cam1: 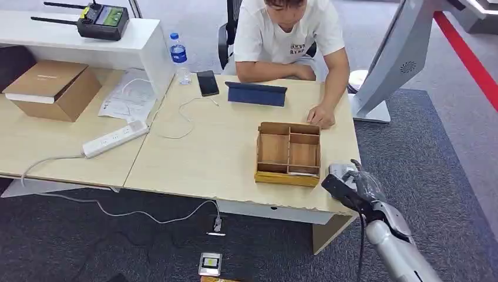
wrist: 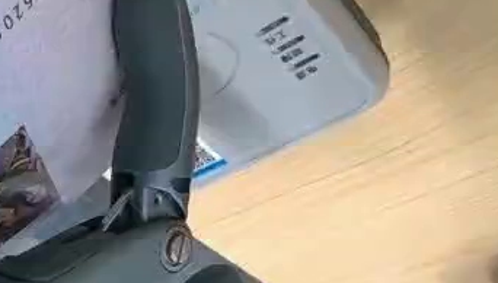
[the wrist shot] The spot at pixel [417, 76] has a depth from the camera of 0.24 meters.
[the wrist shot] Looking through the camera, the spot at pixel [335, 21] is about 0.17 meters away.
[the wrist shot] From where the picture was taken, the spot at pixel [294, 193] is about 0.28 meters away.
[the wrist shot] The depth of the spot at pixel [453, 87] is 0.25 meters.
